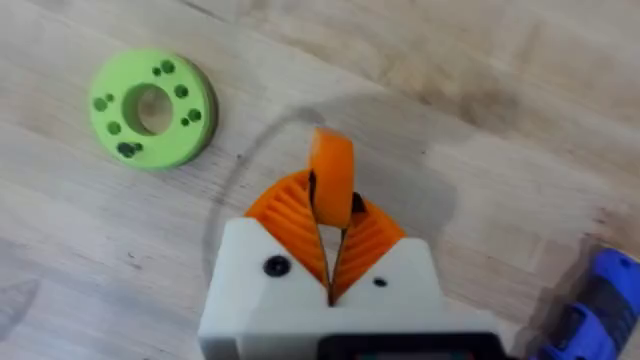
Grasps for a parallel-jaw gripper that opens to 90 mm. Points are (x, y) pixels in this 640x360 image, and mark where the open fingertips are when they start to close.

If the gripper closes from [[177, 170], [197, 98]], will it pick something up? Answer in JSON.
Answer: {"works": false, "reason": "finger_hits_object"}

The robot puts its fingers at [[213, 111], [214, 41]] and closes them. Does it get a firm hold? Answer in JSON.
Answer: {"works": false, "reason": "finger_hits_object"}

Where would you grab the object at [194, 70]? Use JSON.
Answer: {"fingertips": [[158, 107], [159, 37]]}

